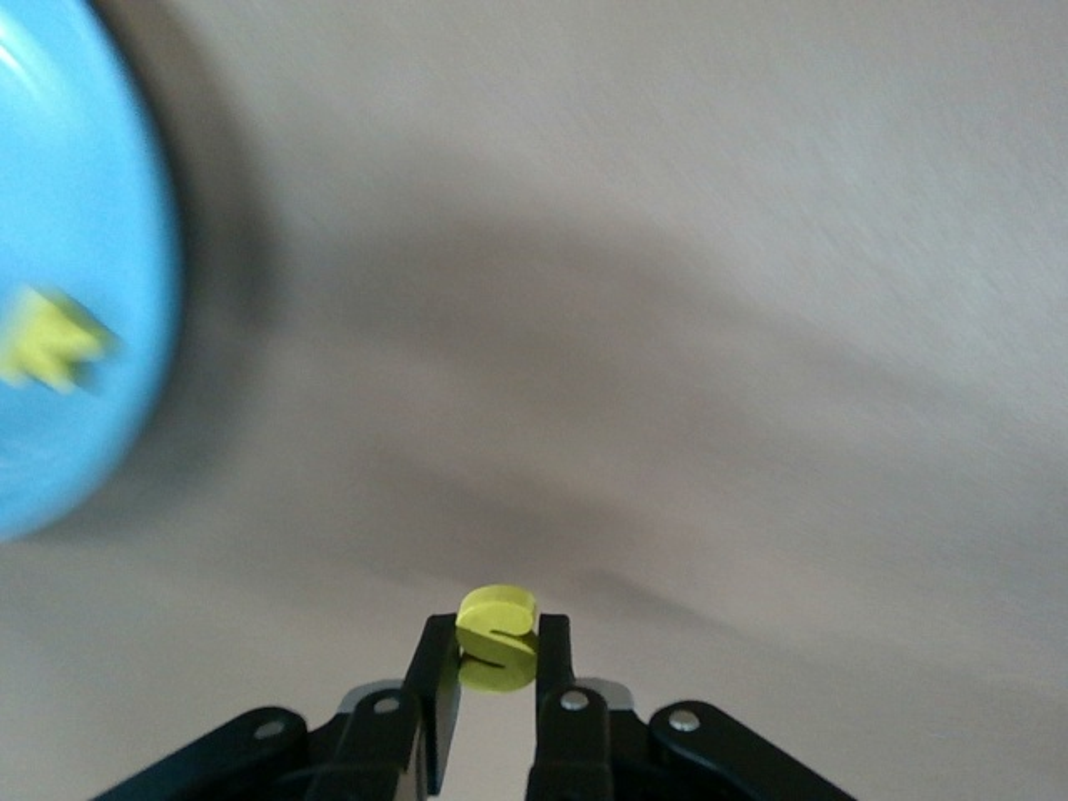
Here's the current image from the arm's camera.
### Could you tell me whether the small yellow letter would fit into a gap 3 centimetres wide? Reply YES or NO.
YES

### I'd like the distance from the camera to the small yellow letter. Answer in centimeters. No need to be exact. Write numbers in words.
fifteen centimetres

